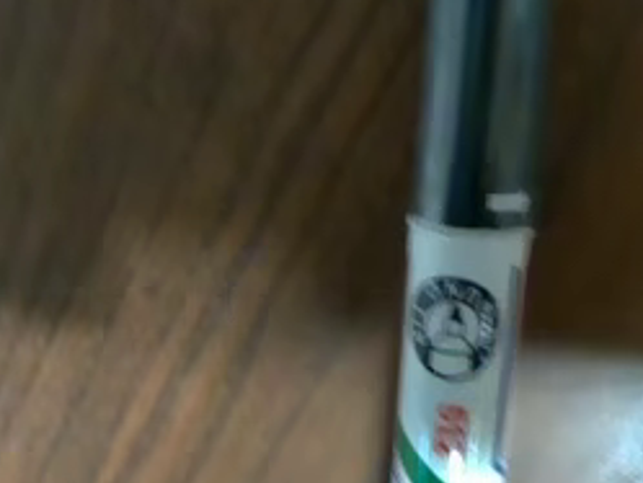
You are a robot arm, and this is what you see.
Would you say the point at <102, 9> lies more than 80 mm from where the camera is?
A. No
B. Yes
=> B
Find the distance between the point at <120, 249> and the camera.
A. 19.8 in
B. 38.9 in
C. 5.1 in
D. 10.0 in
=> C
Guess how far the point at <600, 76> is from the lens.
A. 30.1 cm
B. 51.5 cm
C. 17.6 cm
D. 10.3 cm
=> D
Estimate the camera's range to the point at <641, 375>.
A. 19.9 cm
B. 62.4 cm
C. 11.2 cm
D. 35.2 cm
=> C
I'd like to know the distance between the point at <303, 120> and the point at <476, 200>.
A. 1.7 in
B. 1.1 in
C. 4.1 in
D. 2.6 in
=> B
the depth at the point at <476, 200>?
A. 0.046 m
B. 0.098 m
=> B
